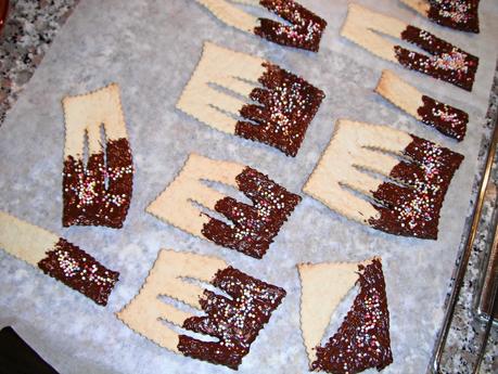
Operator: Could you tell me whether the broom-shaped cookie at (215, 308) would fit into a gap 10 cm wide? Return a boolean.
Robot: true
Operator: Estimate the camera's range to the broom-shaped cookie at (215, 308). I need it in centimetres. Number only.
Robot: 49.7
